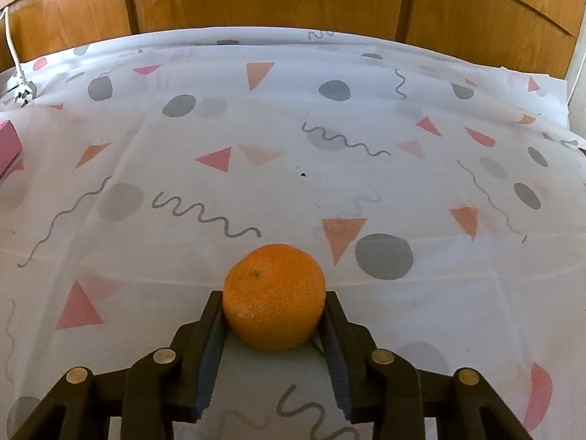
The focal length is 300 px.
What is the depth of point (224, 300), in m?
0.105
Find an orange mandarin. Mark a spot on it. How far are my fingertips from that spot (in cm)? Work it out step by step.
Where the fingertips would meet: pixel (273, 302), depth ≈ 12.9 cm
Orange mandarin: pixel (274, 301), depth ≈ 9.6 cm
Ahead = object depth - fingertip depth = 9.6 - 12.9 = -3.3 cm
Right of the fingertips ≈ 0.0 cm
Down from the fingertips ≈ -1.0 cm
Distance = √(ahead² + right² + down²) = √((-3.3)² + 0.0² + (-1.0)²) = 3.4 cm
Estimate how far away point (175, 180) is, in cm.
17.6
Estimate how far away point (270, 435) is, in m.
0.086
